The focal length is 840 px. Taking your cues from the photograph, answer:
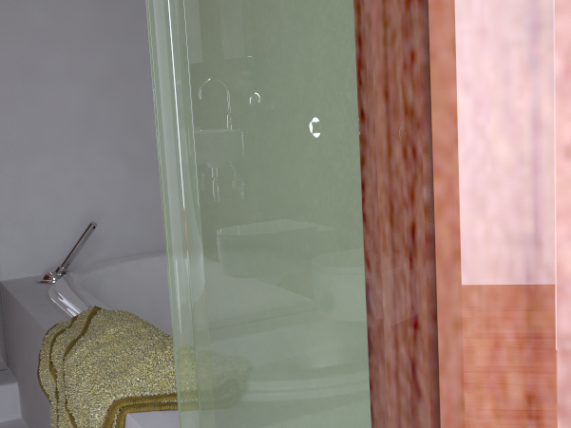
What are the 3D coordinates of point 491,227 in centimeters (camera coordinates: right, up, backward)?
(13, -1, -54)

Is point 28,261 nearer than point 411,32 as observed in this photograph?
No

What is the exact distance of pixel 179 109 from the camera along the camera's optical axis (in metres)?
1.41

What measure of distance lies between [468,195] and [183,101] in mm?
902

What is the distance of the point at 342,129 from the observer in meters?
0.95

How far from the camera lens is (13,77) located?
119 inches

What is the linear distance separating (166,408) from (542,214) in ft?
4.27

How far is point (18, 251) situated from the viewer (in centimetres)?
309

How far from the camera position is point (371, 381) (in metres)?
0.76

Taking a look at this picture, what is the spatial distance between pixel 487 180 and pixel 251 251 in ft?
2.32

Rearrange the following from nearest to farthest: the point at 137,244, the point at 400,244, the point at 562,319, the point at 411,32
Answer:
the point at 562,319
the point at 411,32
the point at 400,244
the point at 137,244

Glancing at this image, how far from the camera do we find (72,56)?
3105mm

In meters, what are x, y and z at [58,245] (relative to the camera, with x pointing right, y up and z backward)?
(-0.83, -0.12, -3.15)

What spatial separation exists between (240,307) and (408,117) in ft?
2.33

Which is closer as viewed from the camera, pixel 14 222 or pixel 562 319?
pixel 562 319

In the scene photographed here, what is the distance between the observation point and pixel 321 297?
104cm

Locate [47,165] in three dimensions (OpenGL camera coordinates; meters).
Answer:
(-0.85, 0.17, -3.10)

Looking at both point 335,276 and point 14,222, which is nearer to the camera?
point 335,276

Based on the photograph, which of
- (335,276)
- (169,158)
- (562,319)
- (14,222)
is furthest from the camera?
(14,222)

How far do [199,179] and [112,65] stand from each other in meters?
1.94

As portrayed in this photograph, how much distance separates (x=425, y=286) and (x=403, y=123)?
0.12 meters

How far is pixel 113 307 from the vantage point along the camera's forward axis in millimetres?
3029

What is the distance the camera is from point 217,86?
4.11 ft
